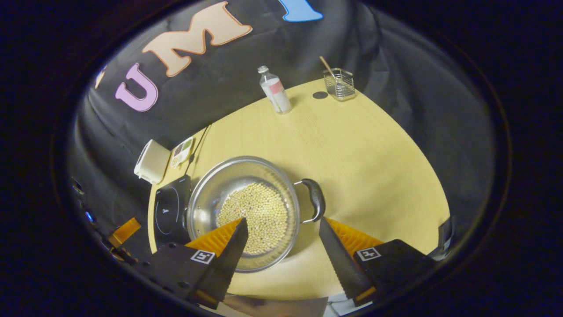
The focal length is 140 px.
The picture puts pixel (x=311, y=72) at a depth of 0.485 m.
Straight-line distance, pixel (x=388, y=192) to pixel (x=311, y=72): 0.581 m.
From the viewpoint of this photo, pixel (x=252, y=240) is 0.271 m away.
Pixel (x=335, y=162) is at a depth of 0.310 m.
